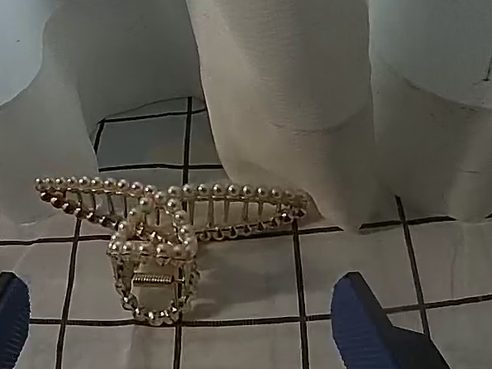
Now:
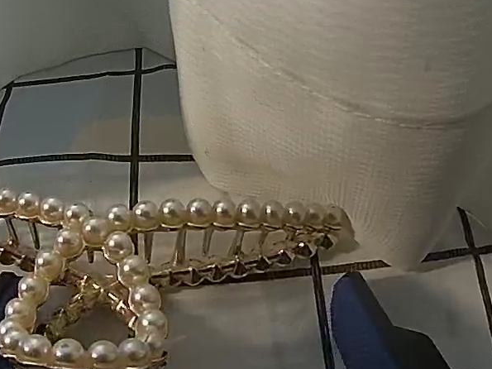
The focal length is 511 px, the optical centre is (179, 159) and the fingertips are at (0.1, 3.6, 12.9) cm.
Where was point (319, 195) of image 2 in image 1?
[291, 183]
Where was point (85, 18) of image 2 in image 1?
[152, 78]
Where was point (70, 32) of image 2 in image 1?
[142, 87]
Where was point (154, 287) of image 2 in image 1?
[195, 238]
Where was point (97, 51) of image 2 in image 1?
[161, 99]
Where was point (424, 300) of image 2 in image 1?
[364, 254]
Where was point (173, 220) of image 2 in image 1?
[204, 193]
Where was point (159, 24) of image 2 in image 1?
[196, 84]
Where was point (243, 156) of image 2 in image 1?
[246, 162]
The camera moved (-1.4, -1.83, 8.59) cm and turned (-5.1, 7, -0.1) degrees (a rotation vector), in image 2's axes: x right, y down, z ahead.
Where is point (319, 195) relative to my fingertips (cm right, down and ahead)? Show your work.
In image 1: (291, 183)
Lens distortion: small
Corrected for the turn = (291, 183) rotated by (5.1, -7, 0.1) degrees = (227, 138)
Shift in x = 227 − 319 = -92 px
Pixels from centre = 227 − 179 = 48 px
Depth = (focal length × move right − pixels from centre × move ahead) ÷ shift = (511 × (-1.4) − 48 × 8.59) ÷ (-92) = (-715.4 − 412.32) ÷ (-92) = -1127.72 ÷ (-92) = 12.3 cm
Right of the camera = (x − centre x) × depth ÷ focal length = (319 − 179) × 12.3 ÷ 511 = 3.4 cm
Down from the camera = (y − centre y) × depth ÷ focal length = (195 − 159) × 12.3 ÷ 511 = 0.9 cm
Offset = (right, down, depth) − fingertips = (3.4, 0.9, 12.3) − (0.1, 3.6, 12.9) = (3.3, -2.7, -0.6) cm
Is that point where the fingertips would close? no
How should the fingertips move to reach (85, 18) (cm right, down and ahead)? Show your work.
In image 1: (152, 78)
Lens distortion: too large to triangulate
Depth ≈ 15.7 cm
Right of the camera ≈ -3.0 cm
Down from the camera ≈ -4.5 cm
Offset = (right, down, depth) − fingertips = (-3.0, -4.5, 15.7) − (0.1, 3.6, 12.9) = (-3.1, -8.1, 2.8) cm
Is that point where the fingertips would close? no
